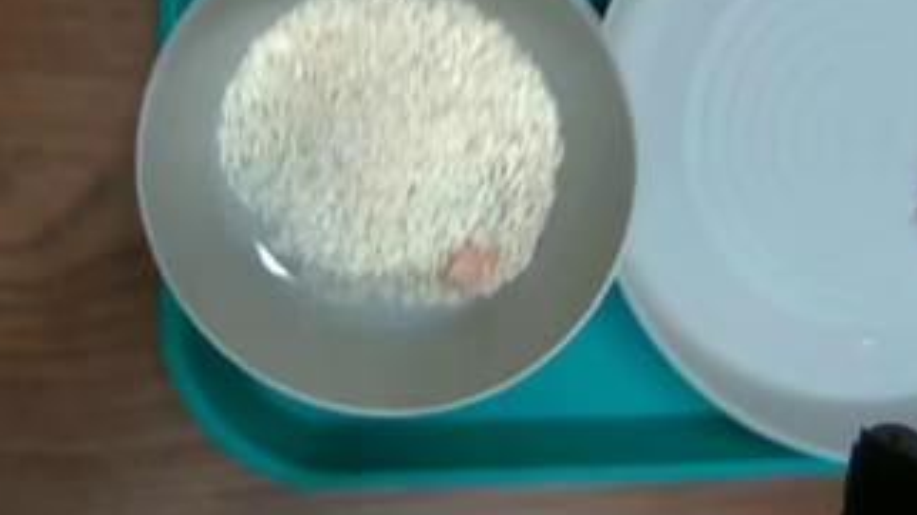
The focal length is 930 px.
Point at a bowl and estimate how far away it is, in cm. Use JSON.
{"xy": [365, 357], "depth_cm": 23.6}
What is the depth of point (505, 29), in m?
0.254
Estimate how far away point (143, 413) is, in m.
0.258
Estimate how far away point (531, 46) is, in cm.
25.1
